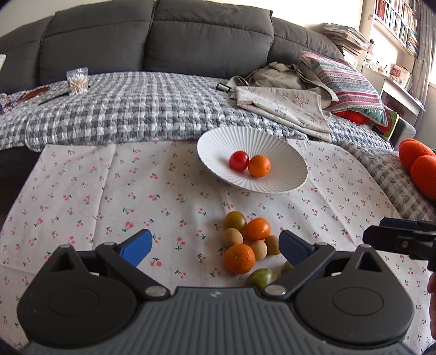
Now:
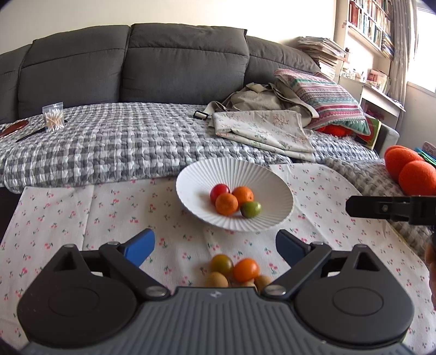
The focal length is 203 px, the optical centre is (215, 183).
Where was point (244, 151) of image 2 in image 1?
[263, 123]
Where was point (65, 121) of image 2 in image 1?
[89, 86]
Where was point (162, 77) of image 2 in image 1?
[187, 50]
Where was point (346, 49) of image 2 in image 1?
[371, 41]
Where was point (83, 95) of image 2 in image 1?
[107, 63]
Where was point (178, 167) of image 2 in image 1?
[199, 132]
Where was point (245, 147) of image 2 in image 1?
[265, 120]
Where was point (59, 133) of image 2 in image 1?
[83, 96]
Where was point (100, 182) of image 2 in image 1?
[122, 141]
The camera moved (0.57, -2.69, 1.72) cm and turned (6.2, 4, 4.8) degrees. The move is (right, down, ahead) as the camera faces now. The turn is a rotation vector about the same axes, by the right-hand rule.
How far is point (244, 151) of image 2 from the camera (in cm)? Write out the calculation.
Same point in image 1: (263, 123)
Lens distortion: small
Without the rotation = (263, 123) rotated by (-6.2, -4, -4.8) degrees = (243, 144)
Disparity in y = 144 - 151 = -7 px, too small to triangulate
Estimated depth ≈ 49.9 cm
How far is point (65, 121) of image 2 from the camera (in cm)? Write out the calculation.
Same point in image 1: (89, 86)
Lens distortion: too large to triangulate
Estimated depth ≈ 52.8 cm
